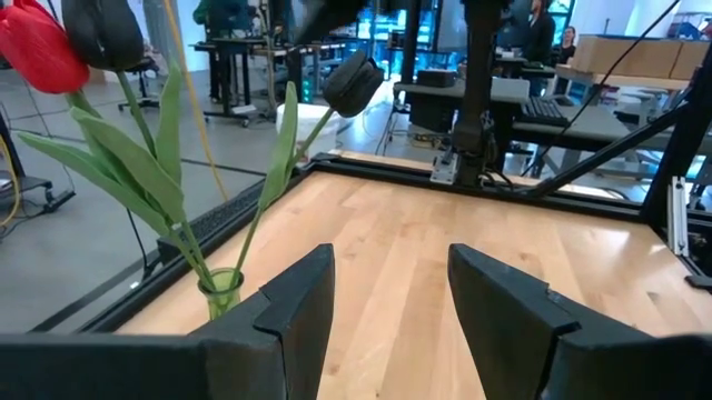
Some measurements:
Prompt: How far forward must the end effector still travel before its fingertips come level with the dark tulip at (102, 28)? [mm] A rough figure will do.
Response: 127

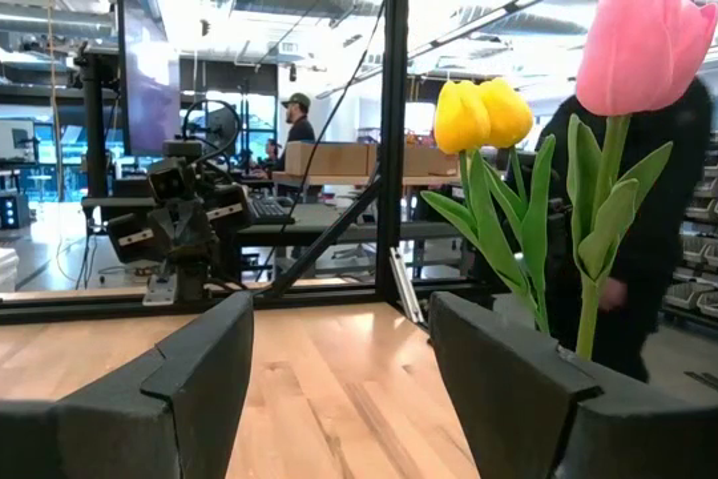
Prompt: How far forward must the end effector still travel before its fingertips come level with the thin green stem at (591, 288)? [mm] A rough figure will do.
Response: 113

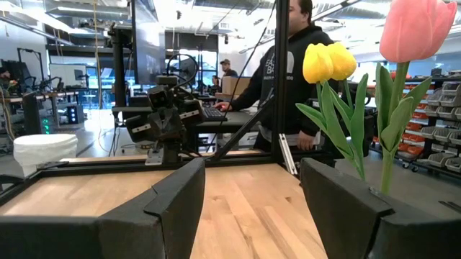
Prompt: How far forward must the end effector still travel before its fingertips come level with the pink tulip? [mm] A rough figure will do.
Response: 75

